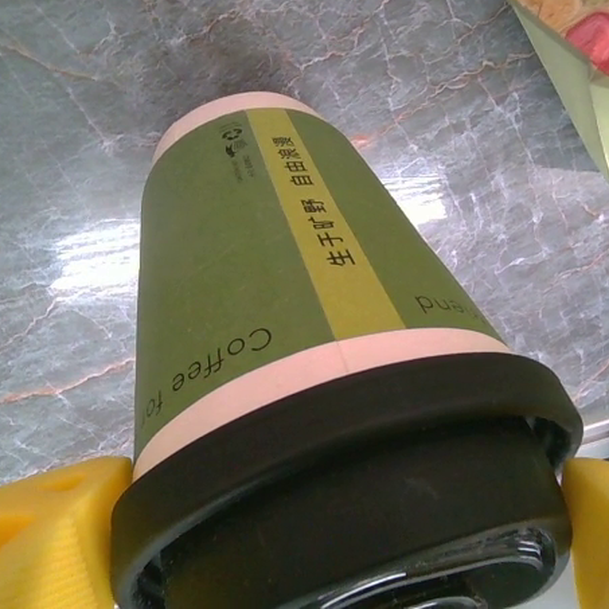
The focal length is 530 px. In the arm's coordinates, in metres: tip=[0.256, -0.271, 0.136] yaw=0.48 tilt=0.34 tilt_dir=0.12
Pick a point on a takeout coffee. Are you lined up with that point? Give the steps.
Takeout coffee: at (278, 274)
Spot straight below the gripper: (345, 483)
Offset right in the picture ≈ -0.005 m
Offset up in the picture ≈ 0.034 m
Picture right, in the arm's axes = (cos(yaw), sin(yaw)) = (cos(0.48), sin(0.48)) = (0.887, 0.462)
Picture up, in the arm's axes = (-sin(yaw), cos(yaw)) = (-0.462, 0.887)
Move = offset right × picture right + offset up × picture up = -0.005 × (0.887, 0.462) + 0.034 × (-0.462, 0.887) = (-0.020, 0.028) m
Goal = tip + move = (0.256, -0.271) + (-0.020, 0.028) = (0.236, -0.243) m
Length of the move = √((-0.020)² + 0.028²) = 0.034 m
Lined up (within 0.02 m)? 0.034 ≥ 0.02, so no
